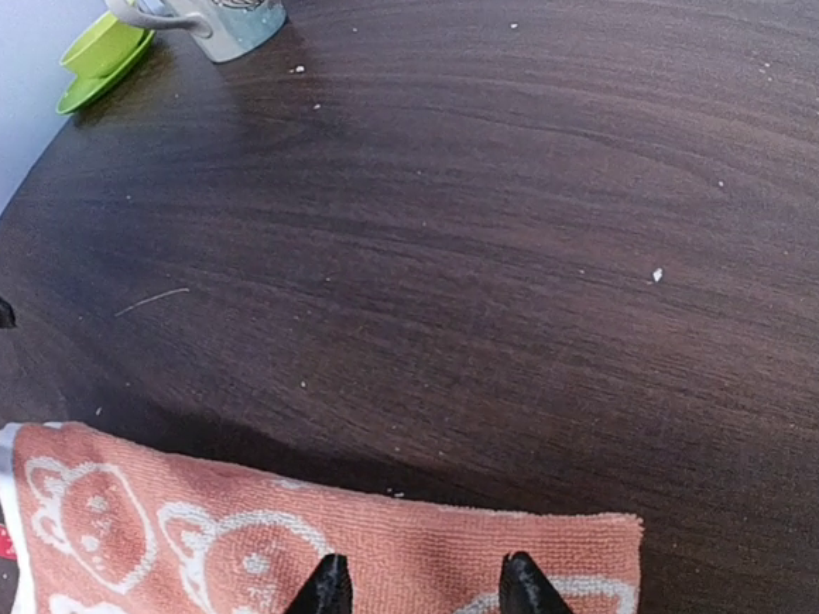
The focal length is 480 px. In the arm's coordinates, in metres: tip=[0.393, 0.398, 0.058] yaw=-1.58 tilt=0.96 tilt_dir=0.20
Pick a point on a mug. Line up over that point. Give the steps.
Mug: pixel (230, 19)
Where the gripper would land: (449, 573)
Gap right in the picture: about -0.140 m
Gap up in the picture: about 0.339 m
Picture right, in the arm's axes = (cos(yaw), sin(yaw)) = (cos(-1.58), sin(-1.58)) = (-0.009, -1.000)
Picture up, in the arm's axes = (-sin(yaw), cos(yaw)) = (1.000, -0.009)
Move = gap right * picture right + gap up * picture up = -0.140 * (-0.009, -1.000) + 0.339 * (1.000, -0.009) = (0.340, 0.137) m
Target = tip + move = (0.393, 0.398) + (0.340, 0.137) = (0.733, 0.535) m
Distance to move = sqrt(0.340^2 + 0.137^2) = 0.367 m
Lined up already (within 0.02 m)? 0.367 >= 0.02, so no
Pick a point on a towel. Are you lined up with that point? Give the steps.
Towel: pixel (158, 555)
Where the gripper would land: (449, 573)
Gap right in the picture: about -0.095 m
Gap up in the picture: about -0.001 m
Picture right, in the arm's axes = (cos(yaw), sin(yaw)) = (cos(-1.58), sin(-1.58)) = (-0.009, -1.000)
Picture up, in the arm's axes = (-sin(yaw), cos(yaw)) = (1.000, -0.009)
Move = gap right * picture right + gap up * picture up = -0.095 * (-0.009, -1.000) + (-0.001) * (1.000, -0.009) = (0.000, 0.095) m
Target = tip + move = (0.393, 0.398) + (0.000, 0.095) = (0.393, 0.493) m
Distance to move = sqrt(0.000^2 + 0.095^2) = 0.095 m
Lined up (within 0.02 m)? 0.095 >= 0.02, so no
